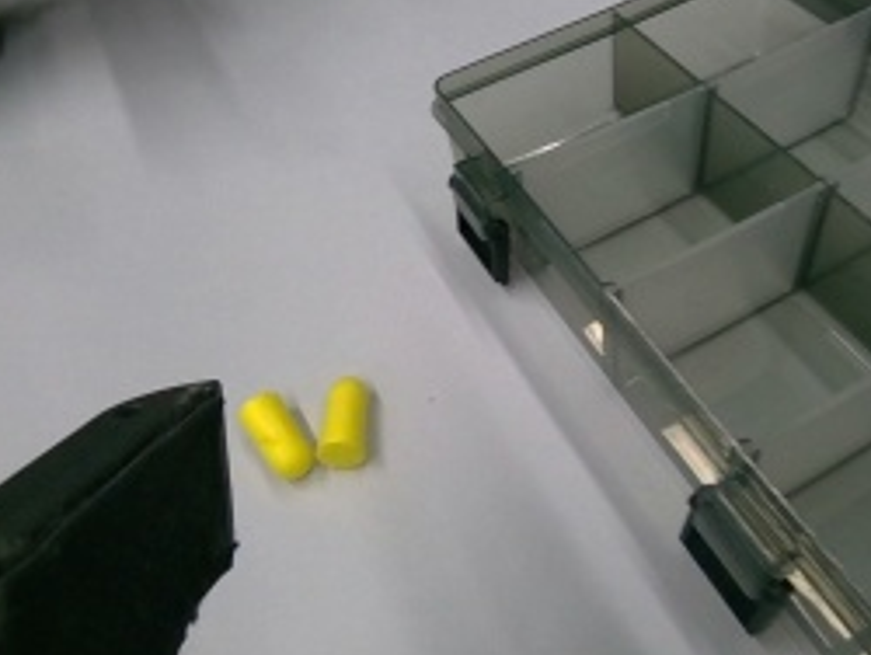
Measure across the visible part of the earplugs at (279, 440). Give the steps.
True size ≈ 2.5 cm
Endpoints: (249, 398), (302, 472)
Size in pixels = √((302 - 249)² + (472 - 398)²) = 91 px
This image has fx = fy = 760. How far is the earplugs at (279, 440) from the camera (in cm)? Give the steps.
Depth = focal length · true size / size in pixels = 760 · 2.5 / 91 = 20.9 cm
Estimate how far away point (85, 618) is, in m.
0.06
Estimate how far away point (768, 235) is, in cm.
18.9
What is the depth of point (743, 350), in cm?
20.9
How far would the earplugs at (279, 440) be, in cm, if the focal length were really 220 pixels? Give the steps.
Depth = focal length · true size / size in pixels = 220 · 2.5 / 91 = 6.0 cm
